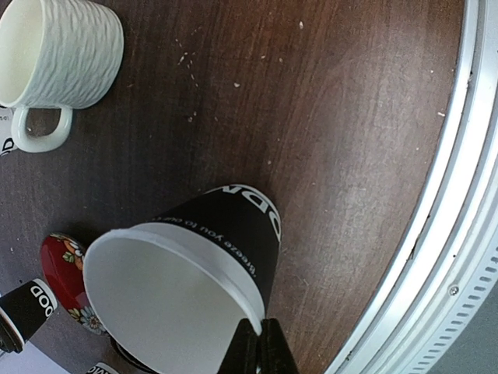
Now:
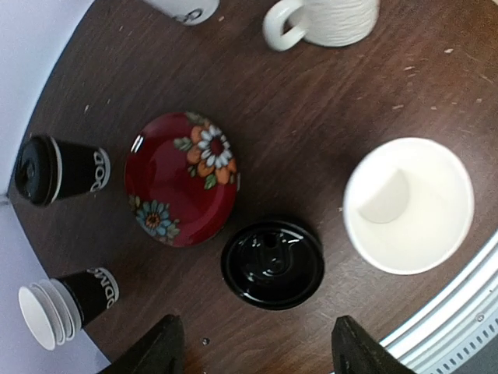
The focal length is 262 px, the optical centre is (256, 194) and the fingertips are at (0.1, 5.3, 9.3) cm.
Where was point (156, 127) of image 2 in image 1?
[46, 253]
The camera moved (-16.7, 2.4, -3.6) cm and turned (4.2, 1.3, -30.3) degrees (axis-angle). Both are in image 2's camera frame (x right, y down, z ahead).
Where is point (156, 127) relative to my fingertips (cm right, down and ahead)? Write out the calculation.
Match in image 1: (46, 253)
Lens distortion: too large to triangulate
Depth by eye ≈ 28.9 cm
Right of the camera ≈ -11.9 cm
Down from the camera ≈ -8.0 cm
From the fingertips = (right, down, depth) - fingertips = (-11.9, -8.0, 28.9) - (0.1, 5.3, 9.3) = (-12.0, -13.3, 19.6) cm
Between the fingers? no
